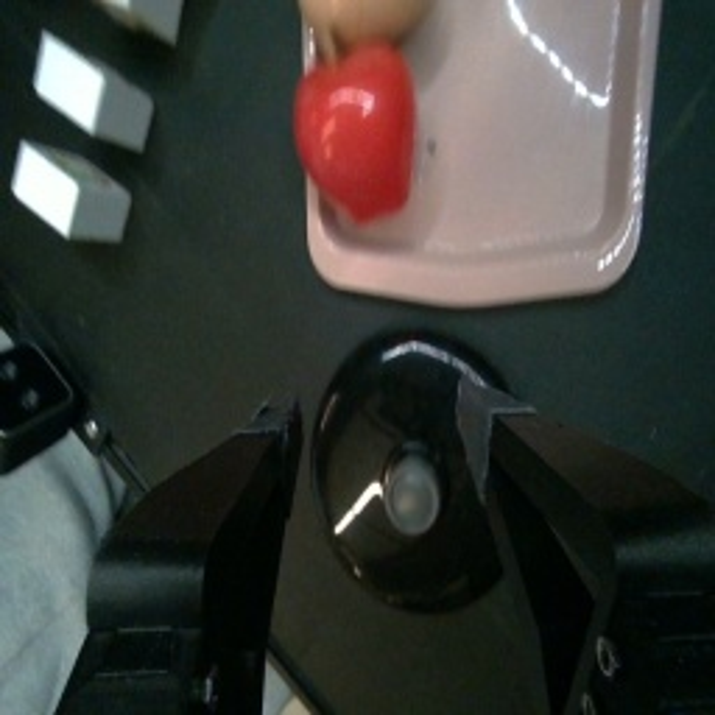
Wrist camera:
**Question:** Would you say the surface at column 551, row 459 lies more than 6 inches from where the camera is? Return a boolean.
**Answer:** false

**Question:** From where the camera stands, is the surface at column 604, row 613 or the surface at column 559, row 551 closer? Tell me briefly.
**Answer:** Should be the surface at column 604, row 613.

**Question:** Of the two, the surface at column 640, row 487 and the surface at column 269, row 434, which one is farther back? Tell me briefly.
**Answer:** Farther: the surface at column 269, row 434

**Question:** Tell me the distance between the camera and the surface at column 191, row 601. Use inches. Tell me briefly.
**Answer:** Roughly 2.7 inches.

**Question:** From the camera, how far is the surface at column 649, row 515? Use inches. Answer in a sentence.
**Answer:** I'd estimate 2.9 inches.

